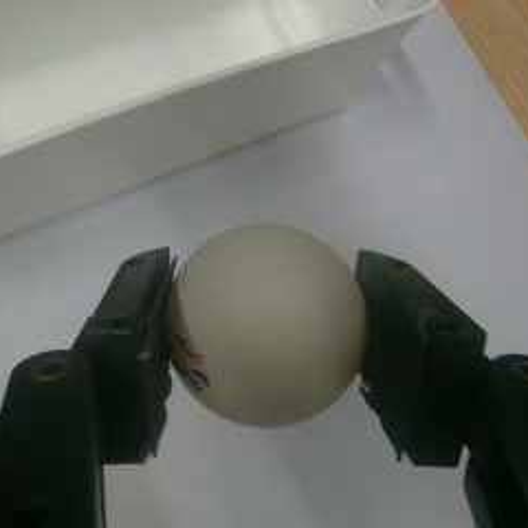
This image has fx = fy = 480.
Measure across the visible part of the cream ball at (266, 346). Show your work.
Real size ≈ 3.9 cm
Opposite edges: (266, 225), (266, 427)
Size in the image = 427 − 225 = 202 px
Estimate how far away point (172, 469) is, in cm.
24.6
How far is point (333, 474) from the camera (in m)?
0.26
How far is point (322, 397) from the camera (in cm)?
8.5
